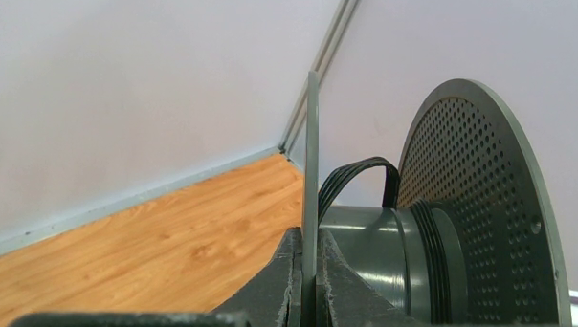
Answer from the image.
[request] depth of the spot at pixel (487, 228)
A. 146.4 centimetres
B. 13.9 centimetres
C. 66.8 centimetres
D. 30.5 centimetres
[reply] B
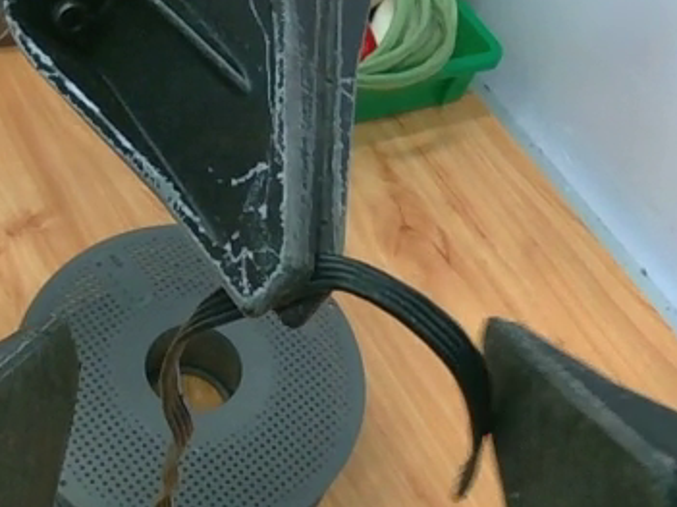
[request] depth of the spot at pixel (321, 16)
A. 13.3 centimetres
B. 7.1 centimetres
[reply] A
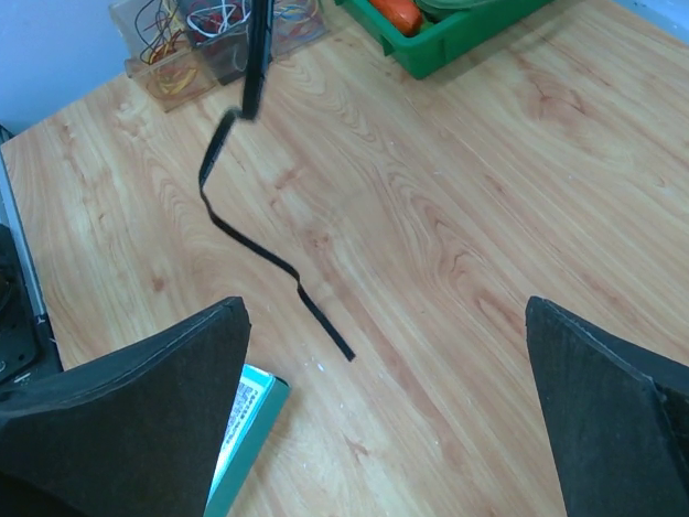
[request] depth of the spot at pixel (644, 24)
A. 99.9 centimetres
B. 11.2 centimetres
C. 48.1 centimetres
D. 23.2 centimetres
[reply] C
